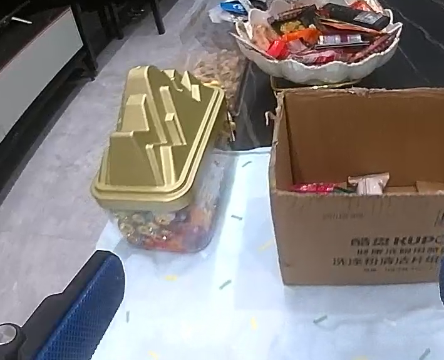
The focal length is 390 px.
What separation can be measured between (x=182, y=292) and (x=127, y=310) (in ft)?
0.23

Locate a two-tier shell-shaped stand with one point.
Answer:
(317, 45)

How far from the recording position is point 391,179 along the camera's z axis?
1.455 ft

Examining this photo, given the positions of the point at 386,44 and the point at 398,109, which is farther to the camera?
the point at 386,44

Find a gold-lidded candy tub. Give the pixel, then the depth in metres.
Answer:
(161, 157), 0.396 metres

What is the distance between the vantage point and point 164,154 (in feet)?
1.30

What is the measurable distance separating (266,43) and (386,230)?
39.8 cm

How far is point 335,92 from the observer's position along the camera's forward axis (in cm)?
37.8

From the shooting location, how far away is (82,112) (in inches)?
61.94

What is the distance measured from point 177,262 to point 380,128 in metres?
0.28

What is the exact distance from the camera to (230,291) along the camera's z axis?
0.41 m

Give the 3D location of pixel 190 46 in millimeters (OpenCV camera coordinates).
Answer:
(-54, -207, 578)

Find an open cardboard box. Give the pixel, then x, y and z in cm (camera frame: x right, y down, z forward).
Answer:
[402, 220], at (14.4, 3.5, 28.6)

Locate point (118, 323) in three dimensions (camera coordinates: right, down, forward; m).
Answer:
(-0.119, 0.161, 0.403)

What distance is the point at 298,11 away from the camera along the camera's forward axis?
0.65m

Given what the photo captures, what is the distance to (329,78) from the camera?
0.53 metres

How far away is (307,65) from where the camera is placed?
21.86 inches

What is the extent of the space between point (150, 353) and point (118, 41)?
203.9 cm

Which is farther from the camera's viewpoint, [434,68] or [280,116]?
[434,68]

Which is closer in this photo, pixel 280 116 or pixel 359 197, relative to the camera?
pixel 359 197
